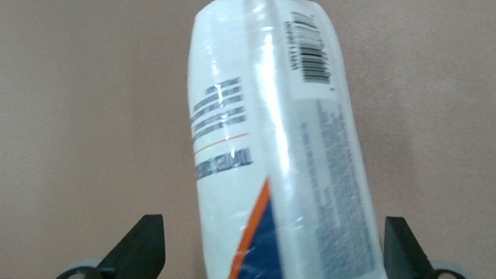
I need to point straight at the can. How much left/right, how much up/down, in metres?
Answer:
Adjust 0.003 m to the right and 0.046 m up.
